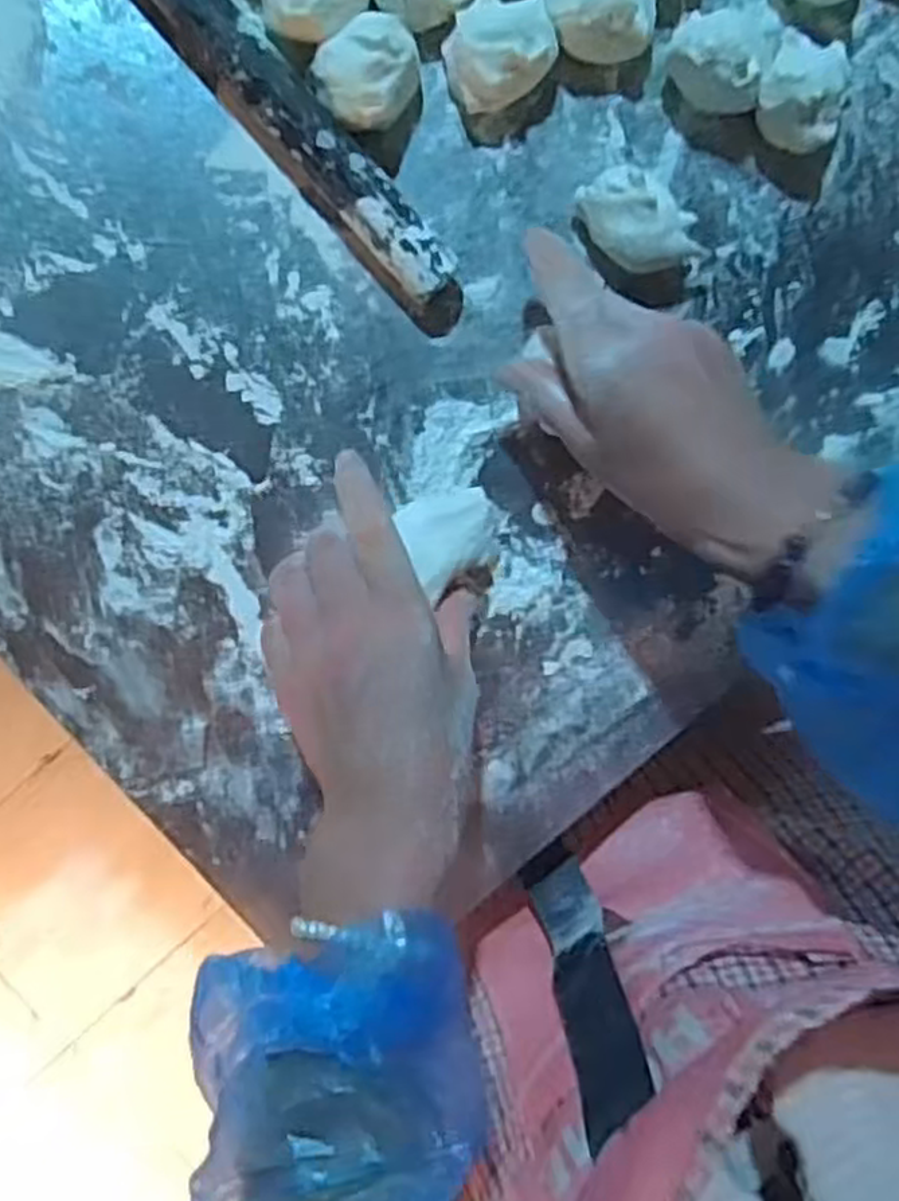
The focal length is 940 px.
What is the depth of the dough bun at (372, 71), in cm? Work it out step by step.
Edge pixels: (365, 11), (365, 132)
True span ≈ 5.6 cm
Apparent span = 132 - 11 = 121 px
Distance = focal length × true span / apparent span = 940 × 5.6 / 121 = 43.5 cm
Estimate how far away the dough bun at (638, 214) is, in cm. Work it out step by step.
Edge pixels: (595, 177), (682, 267)
True span ≈ 6.0 cm
Apparent span = √((682 - 595)² + (267 - 177)²) = 125 px
Distance = focal length × true span / apparent span = 940 × 6.0 / 125 = 45.1 cm
